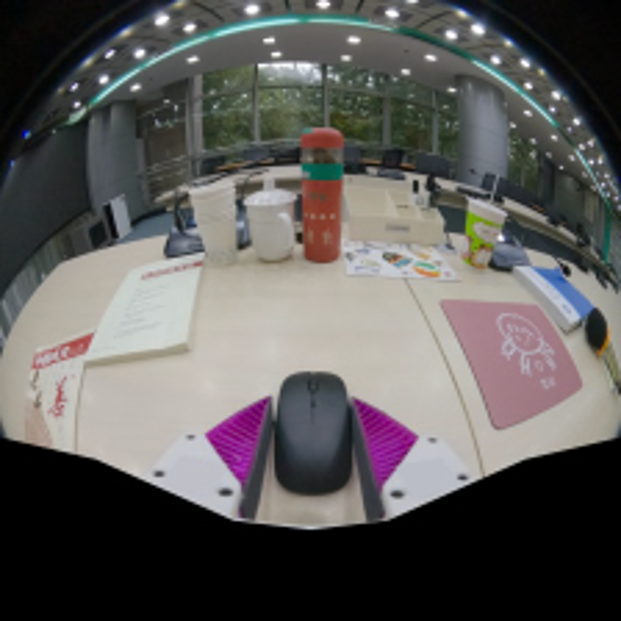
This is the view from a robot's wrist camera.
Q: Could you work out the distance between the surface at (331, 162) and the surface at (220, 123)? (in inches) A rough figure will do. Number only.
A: 201
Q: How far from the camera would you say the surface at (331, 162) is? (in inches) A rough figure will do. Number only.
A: 12
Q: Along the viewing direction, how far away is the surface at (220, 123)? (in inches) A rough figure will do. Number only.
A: 138
